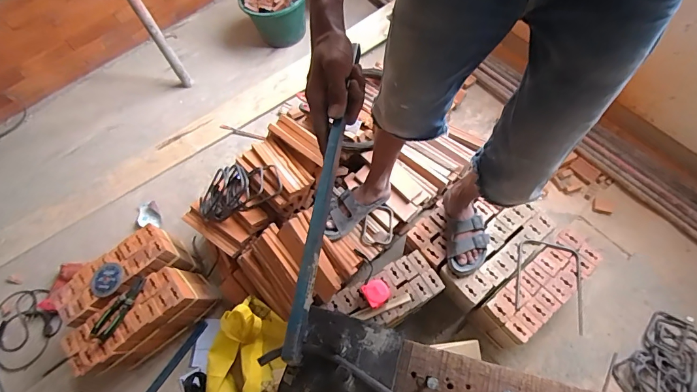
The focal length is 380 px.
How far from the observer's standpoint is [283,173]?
1131 millimetres

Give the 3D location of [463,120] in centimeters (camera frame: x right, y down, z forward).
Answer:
(46.6, -30.5, 154.1)

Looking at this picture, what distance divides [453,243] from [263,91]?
1092 mm

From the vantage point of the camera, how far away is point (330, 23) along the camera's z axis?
443 mm

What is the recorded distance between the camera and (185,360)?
4.126 feet

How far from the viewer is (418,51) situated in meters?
0.646

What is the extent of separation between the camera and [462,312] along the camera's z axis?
1213 millimetres

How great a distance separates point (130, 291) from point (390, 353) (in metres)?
1.036

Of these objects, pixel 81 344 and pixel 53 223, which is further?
pixel 53 223

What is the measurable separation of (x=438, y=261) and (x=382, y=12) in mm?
1286

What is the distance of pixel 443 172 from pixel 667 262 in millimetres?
791

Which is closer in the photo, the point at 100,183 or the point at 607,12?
the point at 607,12

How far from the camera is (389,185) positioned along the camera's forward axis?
1194 mm

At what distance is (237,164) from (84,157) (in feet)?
3.024

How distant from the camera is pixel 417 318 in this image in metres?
1.255

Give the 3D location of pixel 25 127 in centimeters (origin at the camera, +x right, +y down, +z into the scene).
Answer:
(-142.9, -30.5, 172.4)

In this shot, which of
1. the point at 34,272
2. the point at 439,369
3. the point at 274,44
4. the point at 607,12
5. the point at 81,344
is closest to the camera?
the point at 439,369

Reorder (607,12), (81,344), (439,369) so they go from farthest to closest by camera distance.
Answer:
(81,344), (607,12), (439,369)

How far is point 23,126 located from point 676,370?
2.603m

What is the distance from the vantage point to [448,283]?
1.087 m

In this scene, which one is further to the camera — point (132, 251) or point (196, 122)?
point (196, 122)

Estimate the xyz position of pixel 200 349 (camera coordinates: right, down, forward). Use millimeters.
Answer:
(-481, 499, 1268)

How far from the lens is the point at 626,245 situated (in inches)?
51.26
